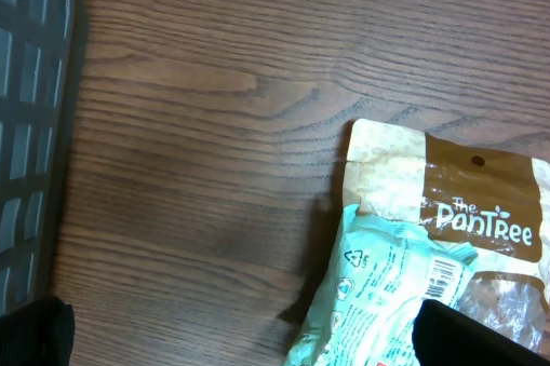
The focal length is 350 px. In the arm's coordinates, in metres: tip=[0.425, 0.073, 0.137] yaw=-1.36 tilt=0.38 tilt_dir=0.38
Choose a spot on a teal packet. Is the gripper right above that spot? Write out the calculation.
Teal packet: pixel (391, 269)
Going straight down, the gripper lands at: (248, 225)
Error right in the picture ~ 0.075 m
Error up in the picture ~ -0.012 m
Picture right, in the arm's axes = (cos(yaw), sin(yaw)) = (cos(-1.36), sin(-1.36)) = (0.209, -0.978)
Picture up, in the arm's axes = (-sin(yaw), cos(yaw)) = (0.978, 0.209)
Move = error right * picture right + error up * picture up = 0.075 * (0.209, -0.978) + (-0.012) * (0.978, 0.209) = (0.004, -0.076) m
Target = tip + move = (0.425, 0.073) + (0.004, -0.076) = (0.429, -0.003) m
Length of the move = sqrt(0.004**2 + (-0.076)**2) = 0.076 m
Lined up (within 0.02 m)? 0.076 >= 0.02, so no
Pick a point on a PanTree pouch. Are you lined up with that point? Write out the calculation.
PanTree pouch: pixel (490, 198)
Going straight down, the gripper lands at: (248, 225)
Error right in the picture ~ 0.137 m
Error up in the picture ~ 0.023 m
Picture right, in the arm's axes = (cos(yaw), sin(yaw)) = (cos(-1.36), sin(-1.36)) = (0.209, -0.978)
Picture up, in the arm's axes = (-sin(yaw), cos(yaw)) = (0.978, 0.209)
Move = error right * picture right + error up * picture up = 0.137 * (0.209, -0.978) + 0.023 * (0.978, 0.209) = (0.051, -0.129) m
Target = tip + move = (0.425, 0.073) + (0.051, -0.129) = (0.476, -0.056) m
Length of the move = sqrt(0.051**2 + (-0.129)**2) = 0.139 m
Lined up (within 0.02 m)? 0.139 >= 0.02, so no
